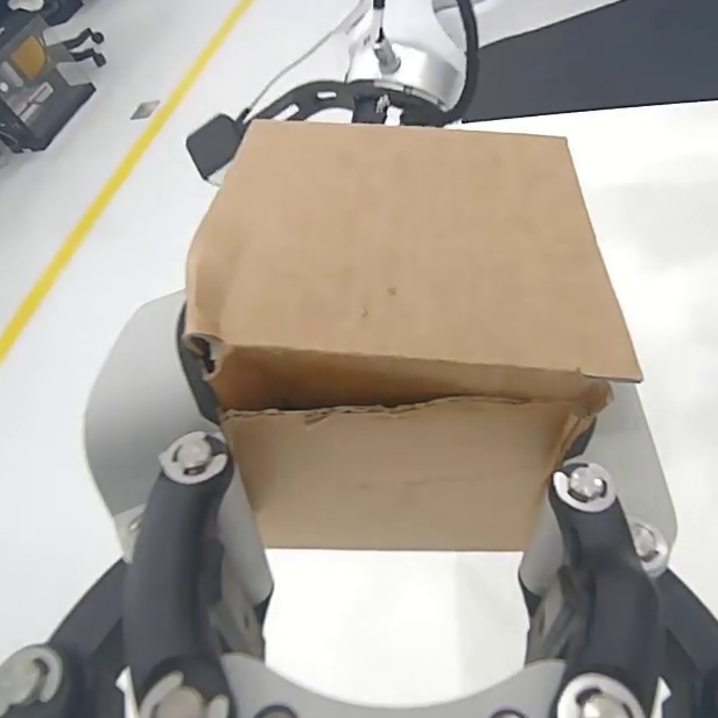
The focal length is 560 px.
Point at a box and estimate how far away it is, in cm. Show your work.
Location: (407, 319)
Endpoints: (187, 332), (630, 342)
Size in pixels = sqrt((630 - 187)^2 + (342 - 332)^2) = 443 px
True size ≈ 7.9 cm
Depth = focal length * true size / size in pixels = 560 * 7.9 / 443 = 10.0 cm
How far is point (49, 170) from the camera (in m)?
2.50
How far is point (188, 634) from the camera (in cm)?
6.8
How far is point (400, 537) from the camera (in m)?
0.13
